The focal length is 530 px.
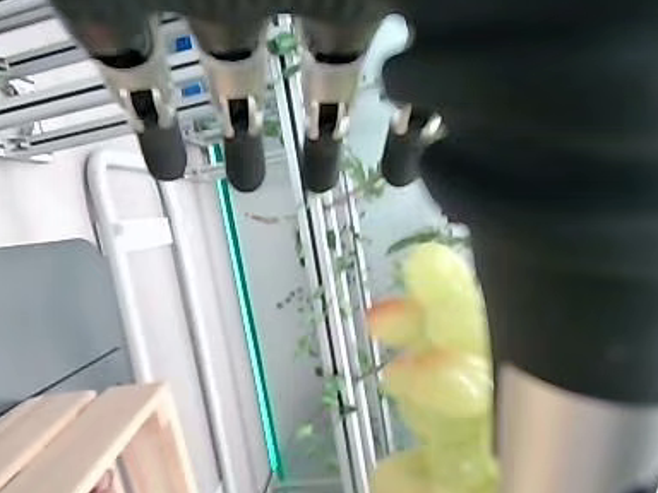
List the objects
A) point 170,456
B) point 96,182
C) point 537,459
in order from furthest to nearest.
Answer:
point 96,182 → point 170,456 → point 537,459

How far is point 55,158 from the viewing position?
128.8 centimetres

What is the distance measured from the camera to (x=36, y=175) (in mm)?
1228

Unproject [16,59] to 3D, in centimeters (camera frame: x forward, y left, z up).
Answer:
(116.8, 64.8, 38.1)

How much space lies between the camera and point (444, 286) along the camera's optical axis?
0.492 ft

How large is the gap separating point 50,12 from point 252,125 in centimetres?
97.0

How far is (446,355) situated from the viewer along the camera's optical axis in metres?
0.143

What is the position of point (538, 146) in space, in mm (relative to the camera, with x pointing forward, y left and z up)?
(56, -20, 9)

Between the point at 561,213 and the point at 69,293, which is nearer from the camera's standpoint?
the point at 561,213

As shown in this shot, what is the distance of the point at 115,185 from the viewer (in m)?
1.402

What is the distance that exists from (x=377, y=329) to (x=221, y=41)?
0.293 feet

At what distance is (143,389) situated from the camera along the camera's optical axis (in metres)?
0.499

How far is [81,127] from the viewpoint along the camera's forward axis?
116.8cm

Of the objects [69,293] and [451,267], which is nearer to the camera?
[451,267]

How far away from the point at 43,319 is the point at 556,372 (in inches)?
27.10

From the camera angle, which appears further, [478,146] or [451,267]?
[451,267]

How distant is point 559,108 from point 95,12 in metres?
0.071

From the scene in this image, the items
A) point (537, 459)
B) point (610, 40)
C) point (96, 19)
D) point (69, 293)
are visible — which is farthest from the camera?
point (69, 293)

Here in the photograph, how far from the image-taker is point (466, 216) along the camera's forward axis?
2.56 inches

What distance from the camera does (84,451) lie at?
403 millimetres

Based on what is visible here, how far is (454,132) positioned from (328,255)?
3.033 ft

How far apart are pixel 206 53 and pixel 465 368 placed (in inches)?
4.04

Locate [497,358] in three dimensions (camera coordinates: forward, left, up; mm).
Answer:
(73, -23, -15)
